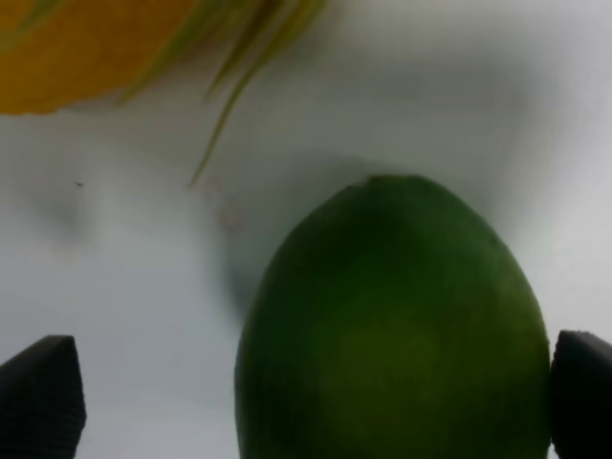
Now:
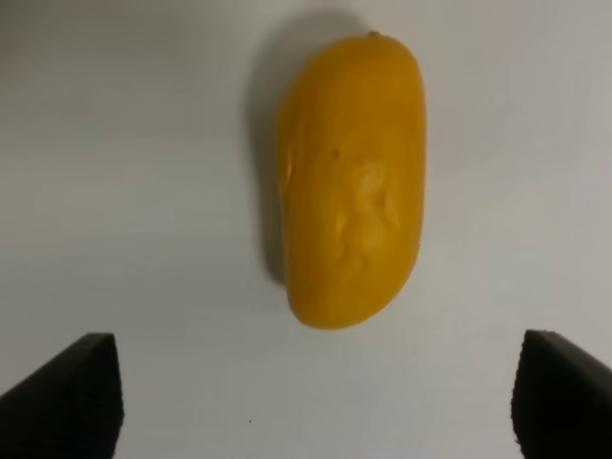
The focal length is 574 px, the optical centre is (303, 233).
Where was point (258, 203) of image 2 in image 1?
out of view
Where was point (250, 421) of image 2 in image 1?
out of view
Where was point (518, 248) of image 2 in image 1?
out of view
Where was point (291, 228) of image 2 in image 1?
out of view
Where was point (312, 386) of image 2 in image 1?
out of view
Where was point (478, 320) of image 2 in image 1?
out of view
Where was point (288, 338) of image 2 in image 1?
out of view
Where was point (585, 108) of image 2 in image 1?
out of view
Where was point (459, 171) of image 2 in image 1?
out of view
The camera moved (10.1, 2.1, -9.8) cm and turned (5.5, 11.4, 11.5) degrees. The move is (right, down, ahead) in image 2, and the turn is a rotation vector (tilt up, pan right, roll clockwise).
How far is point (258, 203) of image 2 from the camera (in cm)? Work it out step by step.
Same point in image 1: out of view, so can't triangulate
Depth by eye ≈ 26.2 cm
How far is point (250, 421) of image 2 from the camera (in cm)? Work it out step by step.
Same point in image 1: out of view, so can't triangulate
Depth by eye ≈ 29.1 cm
